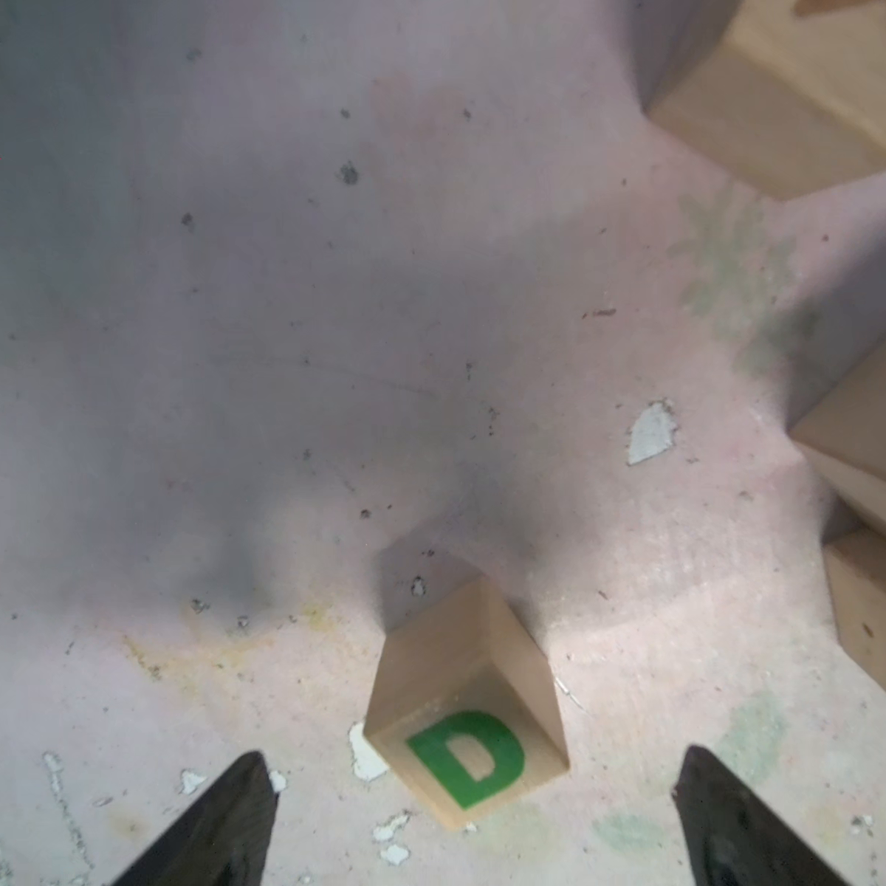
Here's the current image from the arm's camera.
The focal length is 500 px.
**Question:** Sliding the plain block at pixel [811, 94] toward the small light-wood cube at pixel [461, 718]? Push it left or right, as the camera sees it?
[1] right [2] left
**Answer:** 2

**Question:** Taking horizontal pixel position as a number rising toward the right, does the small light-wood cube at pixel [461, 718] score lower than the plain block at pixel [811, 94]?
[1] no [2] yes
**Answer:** 2

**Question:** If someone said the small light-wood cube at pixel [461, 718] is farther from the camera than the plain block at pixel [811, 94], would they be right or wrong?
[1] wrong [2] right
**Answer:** 2

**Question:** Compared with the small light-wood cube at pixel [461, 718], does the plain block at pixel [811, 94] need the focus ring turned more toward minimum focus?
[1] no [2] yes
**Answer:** 2

